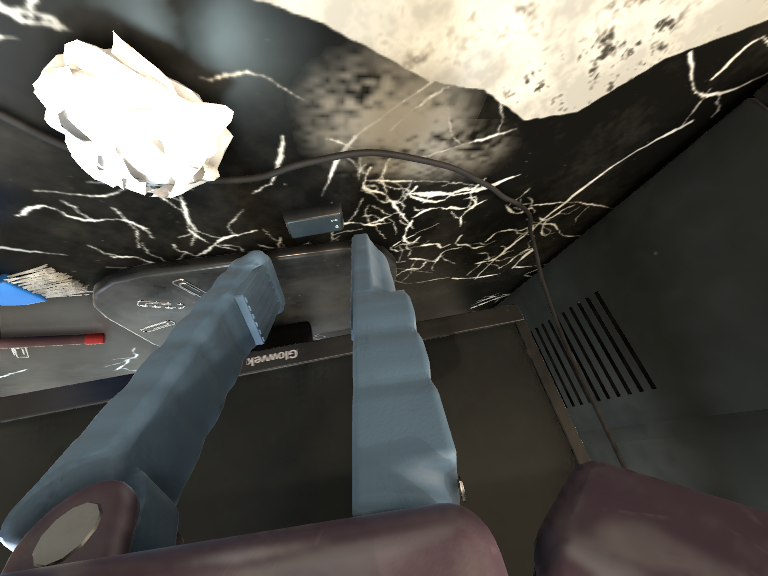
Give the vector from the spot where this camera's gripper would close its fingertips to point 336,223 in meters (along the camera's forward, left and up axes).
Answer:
(0.006, 0.013, 0.025)

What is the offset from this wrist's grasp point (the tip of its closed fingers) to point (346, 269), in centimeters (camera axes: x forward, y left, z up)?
(5.4, 1.2, -0.2)

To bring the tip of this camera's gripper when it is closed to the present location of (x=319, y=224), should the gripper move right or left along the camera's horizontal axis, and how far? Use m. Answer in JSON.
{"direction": "left", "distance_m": 0.023}

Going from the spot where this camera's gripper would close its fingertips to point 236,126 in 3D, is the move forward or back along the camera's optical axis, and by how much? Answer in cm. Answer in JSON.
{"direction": "back", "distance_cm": 5.4}

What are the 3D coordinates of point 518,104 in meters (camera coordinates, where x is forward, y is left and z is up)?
(0.161, -0.071, 0.097)

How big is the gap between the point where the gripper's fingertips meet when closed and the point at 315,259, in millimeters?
45

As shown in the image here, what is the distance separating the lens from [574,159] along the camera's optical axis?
8.23 inches

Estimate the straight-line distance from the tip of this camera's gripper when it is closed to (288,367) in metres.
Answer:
0.114

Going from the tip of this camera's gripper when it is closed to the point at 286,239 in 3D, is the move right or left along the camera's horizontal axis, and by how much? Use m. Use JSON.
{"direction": "left", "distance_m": 0.050}

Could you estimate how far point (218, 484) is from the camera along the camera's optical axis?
0.677 feet

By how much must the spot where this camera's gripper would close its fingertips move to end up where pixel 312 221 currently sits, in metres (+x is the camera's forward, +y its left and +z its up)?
(0.000, 0.027, 0.025)

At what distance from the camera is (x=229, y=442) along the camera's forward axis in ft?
0.716

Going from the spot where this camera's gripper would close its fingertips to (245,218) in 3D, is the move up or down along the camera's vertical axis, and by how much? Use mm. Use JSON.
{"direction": "up", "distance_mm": 26}

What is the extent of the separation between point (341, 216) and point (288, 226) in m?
0.034

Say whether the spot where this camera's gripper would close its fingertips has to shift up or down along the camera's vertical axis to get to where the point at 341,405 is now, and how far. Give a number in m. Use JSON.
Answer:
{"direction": "down", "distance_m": 0.108}

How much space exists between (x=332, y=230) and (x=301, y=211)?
0.023 m

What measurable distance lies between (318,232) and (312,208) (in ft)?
0.055

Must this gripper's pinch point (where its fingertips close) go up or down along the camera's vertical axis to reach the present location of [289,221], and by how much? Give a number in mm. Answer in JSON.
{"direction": "up", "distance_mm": 25}

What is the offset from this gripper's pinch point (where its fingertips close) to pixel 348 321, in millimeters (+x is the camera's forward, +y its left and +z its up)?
(151, 22, -54)

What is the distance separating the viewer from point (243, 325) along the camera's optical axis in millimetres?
148
